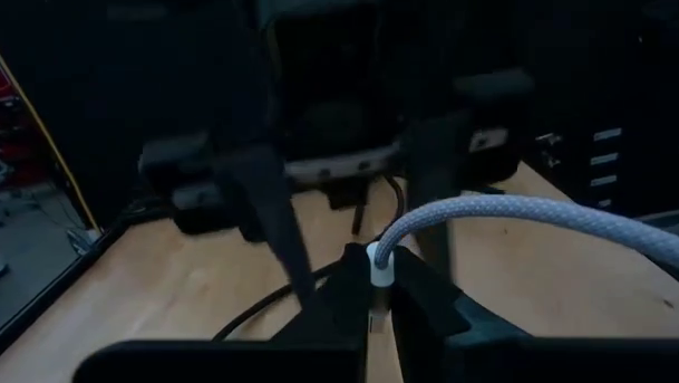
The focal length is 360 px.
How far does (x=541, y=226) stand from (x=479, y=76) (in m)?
0.313

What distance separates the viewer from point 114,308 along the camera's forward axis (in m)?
0.463

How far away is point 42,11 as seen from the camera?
3.351 feet

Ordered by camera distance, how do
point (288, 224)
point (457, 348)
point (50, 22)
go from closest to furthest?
point (457, 348), point (288, 224), point (50, 22)

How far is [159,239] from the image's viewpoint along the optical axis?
0.614 meters

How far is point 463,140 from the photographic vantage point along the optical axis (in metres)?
0.162

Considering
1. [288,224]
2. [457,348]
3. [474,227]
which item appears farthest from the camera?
[474,227]

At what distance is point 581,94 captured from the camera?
615 mm

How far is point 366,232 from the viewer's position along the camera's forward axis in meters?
0.483

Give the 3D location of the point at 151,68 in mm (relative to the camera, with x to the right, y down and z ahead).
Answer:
(-567, -368, 1088)

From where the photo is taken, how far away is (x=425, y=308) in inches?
2.61

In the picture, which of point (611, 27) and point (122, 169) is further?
point (122, 169)

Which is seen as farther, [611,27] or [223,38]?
[223,38]

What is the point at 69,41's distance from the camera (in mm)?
1058

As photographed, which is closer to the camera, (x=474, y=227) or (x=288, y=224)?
(x=288, y=224)

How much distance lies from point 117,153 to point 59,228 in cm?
255.2

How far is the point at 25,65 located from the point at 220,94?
587mm

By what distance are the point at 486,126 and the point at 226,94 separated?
3.496 feet

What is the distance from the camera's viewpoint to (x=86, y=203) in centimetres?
131.9

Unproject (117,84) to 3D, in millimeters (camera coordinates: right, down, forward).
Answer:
(-680, -328, 1108)

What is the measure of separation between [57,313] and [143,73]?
831mm

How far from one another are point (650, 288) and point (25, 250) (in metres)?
3.741

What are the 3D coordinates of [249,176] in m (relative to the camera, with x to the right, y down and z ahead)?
(-0.038, -0.006, 0.153)
